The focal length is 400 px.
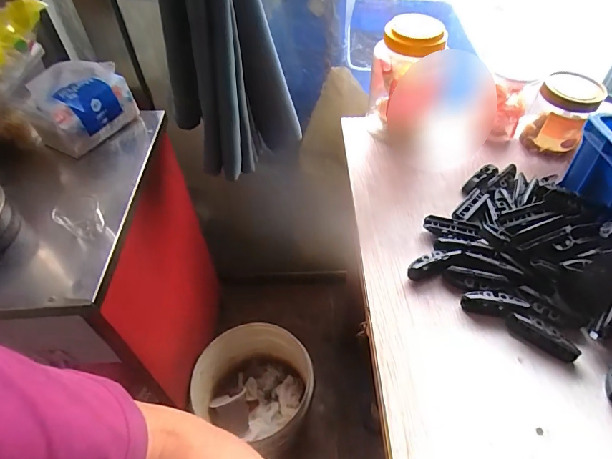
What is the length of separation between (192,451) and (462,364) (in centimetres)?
25.8

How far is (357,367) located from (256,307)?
0.39 m

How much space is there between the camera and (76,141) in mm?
698

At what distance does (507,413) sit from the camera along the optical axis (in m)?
0.37

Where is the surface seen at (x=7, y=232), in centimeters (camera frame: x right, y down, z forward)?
(-42.3, 0.1, 62.0)

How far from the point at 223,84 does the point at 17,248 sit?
37.8 centimetres

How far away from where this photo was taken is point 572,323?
40.6cm

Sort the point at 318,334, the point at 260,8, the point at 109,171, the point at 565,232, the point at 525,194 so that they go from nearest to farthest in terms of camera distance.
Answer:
1. the point at 565,232
2. the point at 525,194
3. the point at 260,8
4. the point at 109,171
5. the point at 318,334

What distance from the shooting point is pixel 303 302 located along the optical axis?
1302mm

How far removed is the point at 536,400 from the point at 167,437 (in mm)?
330

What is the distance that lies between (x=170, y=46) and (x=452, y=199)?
491 mm

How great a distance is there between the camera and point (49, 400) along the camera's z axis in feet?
0.91

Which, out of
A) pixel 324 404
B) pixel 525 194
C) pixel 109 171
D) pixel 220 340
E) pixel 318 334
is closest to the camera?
pixel 525 194

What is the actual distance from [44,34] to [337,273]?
90.8 cm

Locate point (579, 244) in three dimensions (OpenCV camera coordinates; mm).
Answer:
(307, 16, 423)

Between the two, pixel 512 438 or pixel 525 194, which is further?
pixel 525 194

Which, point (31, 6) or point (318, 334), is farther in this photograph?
point (318, 334)

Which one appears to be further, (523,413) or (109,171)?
(109,171)

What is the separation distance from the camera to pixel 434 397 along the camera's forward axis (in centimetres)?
38.4

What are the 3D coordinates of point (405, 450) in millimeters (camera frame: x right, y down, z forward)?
(89, 192, 354)

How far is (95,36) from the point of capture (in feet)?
2.46

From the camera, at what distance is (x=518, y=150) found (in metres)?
0.61

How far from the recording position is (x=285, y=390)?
3.478 feet
